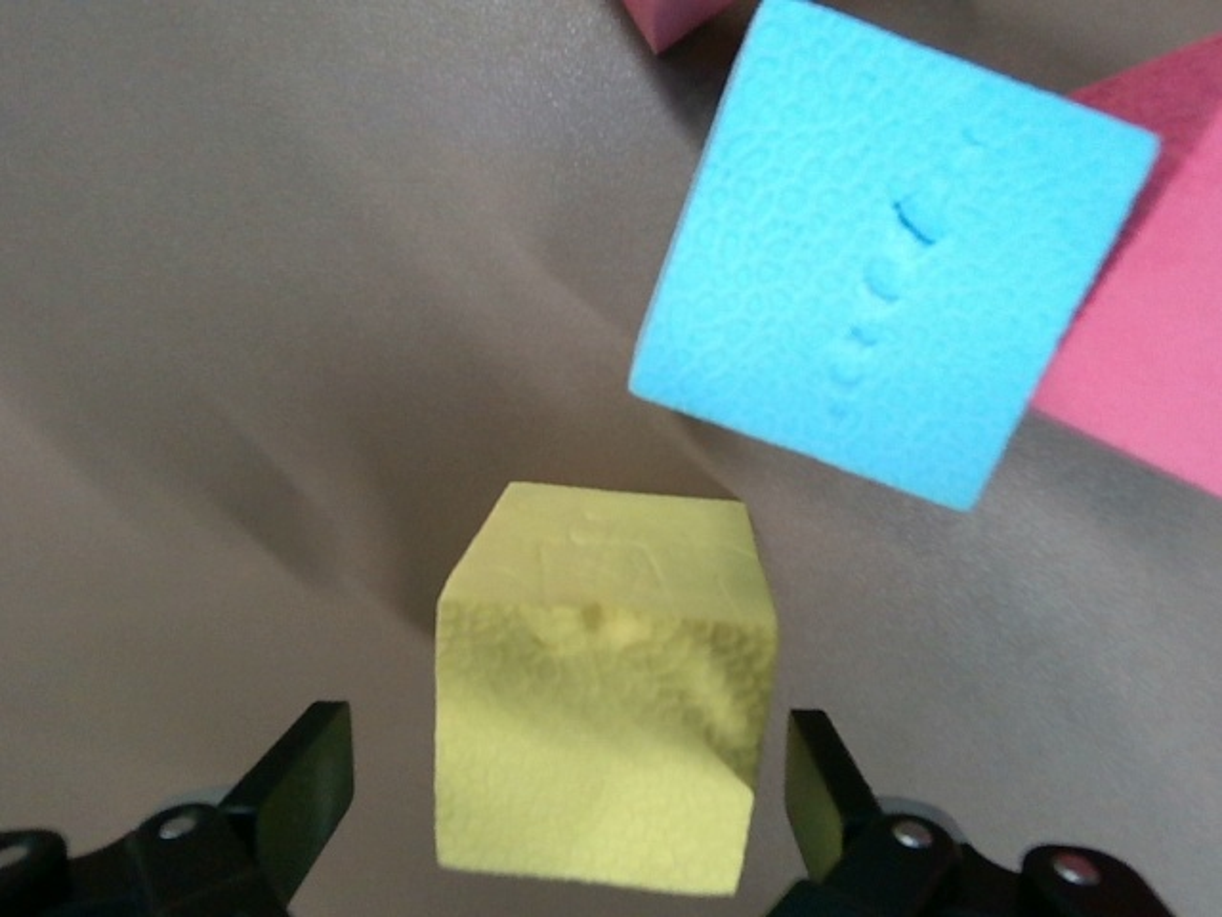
- Turn the picture a full 360 degrees. Is the light blue block @ (902,220) now to the right or left of the yellow block @ (608,619)?
- Right
- For a person standing where the camera is and facing the same way, which hand, left or right, is nearer to the light pink block @ (1135,373)?
- Right
- If the photo is rotated 180 degrees, on which side of the yellow block @ (608,619) does the light blue block @ (902,220) appear, left or right?
- Left
- From the camera's own point of view, is the light pink block @ (1135,373) toward its left or right?
- Right
